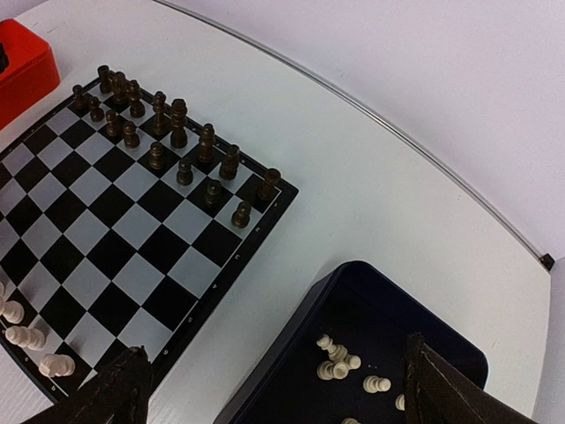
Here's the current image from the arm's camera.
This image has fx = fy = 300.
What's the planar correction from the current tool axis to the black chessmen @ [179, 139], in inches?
3.5 to the left and 1.1 up
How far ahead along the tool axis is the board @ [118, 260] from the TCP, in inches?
4.8
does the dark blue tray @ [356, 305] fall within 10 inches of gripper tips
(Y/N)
Y.
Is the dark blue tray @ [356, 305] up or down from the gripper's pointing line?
down
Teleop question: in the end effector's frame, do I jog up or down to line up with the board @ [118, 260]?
down
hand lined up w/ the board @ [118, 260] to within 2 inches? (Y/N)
N.
